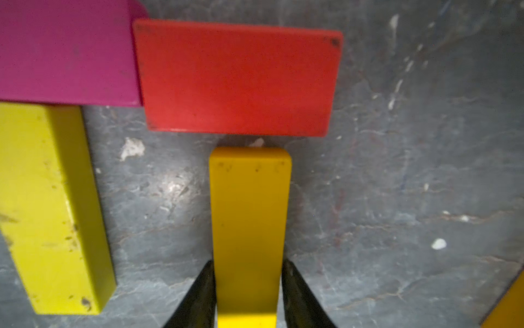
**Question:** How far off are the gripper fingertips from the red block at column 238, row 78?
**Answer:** The red block at column 238, row 78 is 3.3 inches away.

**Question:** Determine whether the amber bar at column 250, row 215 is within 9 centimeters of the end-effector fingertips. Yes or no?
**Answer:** Yes.

